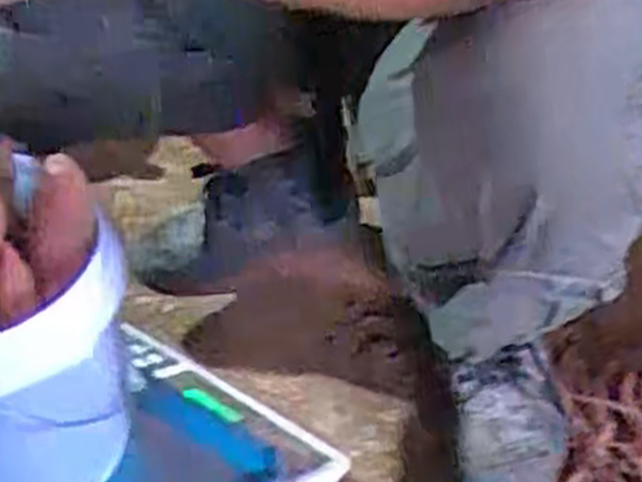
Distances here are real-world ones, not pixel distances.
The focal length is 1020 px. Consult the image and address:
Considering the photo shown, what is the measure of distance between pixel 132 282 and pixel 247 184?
0.147 metres

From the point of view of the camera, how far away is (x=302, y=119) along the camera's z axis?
3.049ft

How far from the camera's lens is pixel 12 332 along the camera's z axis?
57.8 cm

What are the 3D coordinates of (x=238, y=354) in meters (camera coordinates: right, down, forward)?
(-0.081, 0.113, 1.019)

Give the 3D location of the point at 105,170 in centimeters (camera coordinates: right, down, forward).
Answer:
(-23.6, -7.6, 114.3)

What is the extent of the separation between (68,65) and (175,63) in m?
0.101

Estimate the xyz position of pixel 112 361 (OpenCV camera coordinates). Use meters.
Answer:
(-0.127, 0.074, 0.634)

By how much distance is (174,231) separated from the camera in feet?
3.421

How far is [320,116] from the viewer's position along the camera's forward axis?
925 millimetres

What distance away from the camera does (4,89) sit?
0.953 metres

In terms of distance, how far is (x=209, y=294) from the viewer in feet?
3.386

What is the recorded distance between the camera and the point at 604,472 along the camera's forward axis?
0.824 m

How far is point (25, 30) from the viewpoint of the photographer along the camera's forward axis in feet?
2.716

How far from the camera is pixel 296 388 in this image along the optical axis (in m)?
0.941
